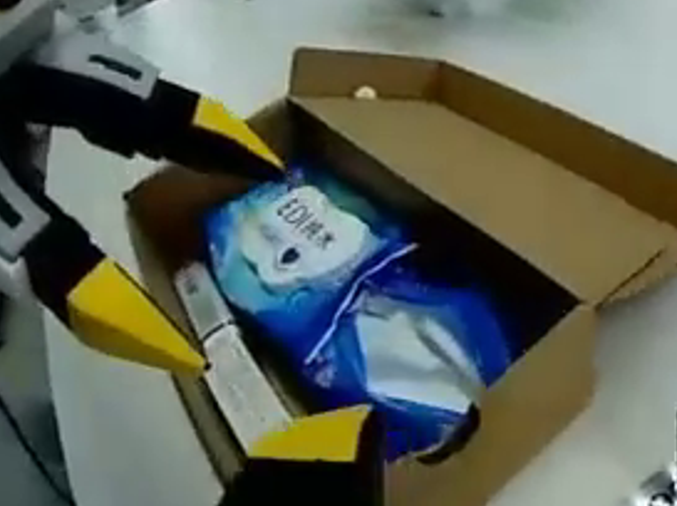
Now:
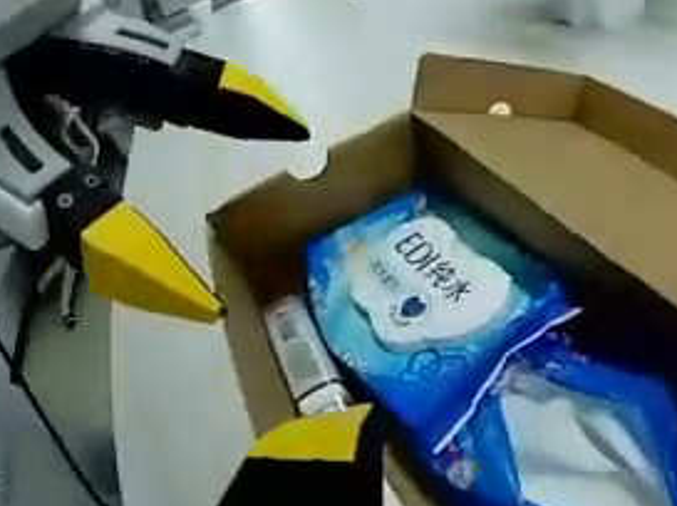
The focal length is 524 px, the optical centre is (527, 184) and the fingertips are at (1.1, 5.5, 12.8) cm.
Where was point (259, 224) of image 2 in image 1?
[168, 201]
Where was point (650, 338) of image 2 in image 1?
[471, 262]
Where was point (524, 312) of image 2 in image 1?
[374, 250]
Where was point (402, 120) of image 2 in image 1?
[281, 105]
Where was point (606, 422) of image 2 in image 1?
[433, 327]
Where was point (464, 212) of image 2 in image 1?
[333, 178]
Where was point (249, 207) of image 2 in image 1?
[159, 186]
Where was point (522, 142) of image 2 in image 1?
[382, 119]
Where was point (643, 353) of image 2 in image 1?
[464, 273]
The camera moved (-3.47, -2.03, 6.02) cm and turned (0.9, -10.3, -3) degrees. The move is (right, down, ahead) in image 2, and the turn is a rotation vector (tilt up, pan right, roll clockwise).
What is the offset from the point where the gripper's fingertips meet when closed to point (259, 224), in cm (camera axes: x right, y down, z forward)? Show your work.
Same point in image 1: (168, 201)
Lens distortion: too large to triangulate
Depth ≈ 29.6 cm
Right of the camera ≈ -16.8 cm
Down from the camera ≈ 2.5 cm
Offset = (right, down, depth) - fingertips = (-16.8, 2.5, 29.6) - (1.1, 5.5, 12.8) = (-17.9, -3.0, 16.8) cm
If I closed now, would that point be between the fingertips? no
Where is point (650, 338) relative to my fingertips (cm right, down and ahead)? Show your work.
Same point in image 1: (471, 262)
Lens distortion: too large to triangulate
Depth ≈ 19.8 cm
Right of the camera ≈ 4.9 cm
Down from the camera ≈ 6.1 cm
Offset = (right, down, depth) - fingertips = (4.9, 6.1, 19.8) - (1.1, 5.5, 12.8) = (3.8, 0.6, 7.0) cm
If I closed now, would that point be between the fingertips? no
